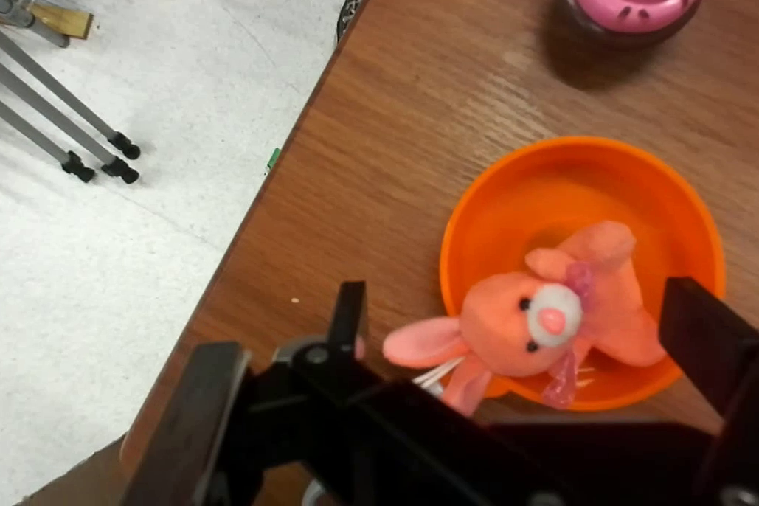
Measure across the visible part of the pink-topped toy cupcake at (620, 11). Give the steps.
True size: about 4.3 cm
Opposite edges: (562, 11), (695, 11)
Size in the image = 695 - 562 = 133 px
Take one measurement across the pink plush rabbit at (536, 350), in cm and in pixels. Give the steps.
True size: about 4.8 cm
Opposite edges: (498, 274), (565, 408)
Size in the image = sqrt((565 - 498)^2 + (408 - 274)^2) = 150 px
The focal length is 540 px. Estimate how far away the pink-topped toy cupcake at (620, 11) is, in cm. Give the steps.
Distance = focal length * true size / size in the image = 540 * 4.3 / 133 = 17.5 cm
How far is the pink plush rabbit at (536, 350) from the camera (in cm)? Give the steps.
Distance = focal length * true size / size in the image = 540 * 4.8 / 150 = 17.3 cm
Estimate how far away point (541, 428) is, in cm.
9.5
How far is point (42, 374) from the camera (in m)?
1.00
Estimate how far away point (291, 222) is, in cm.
21.7
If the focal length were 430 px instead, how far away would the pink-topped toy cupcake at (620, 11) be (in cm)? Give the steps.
Distance = focal length * true size / size in the image = 430 * 4.3 / 133 = 13.9 cm
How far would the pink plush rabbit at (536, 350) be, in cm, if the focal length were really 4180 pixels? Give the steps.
Distance = focal length * true size / size in the image = 4180 * 4.8 / 150 = 133.8 cm
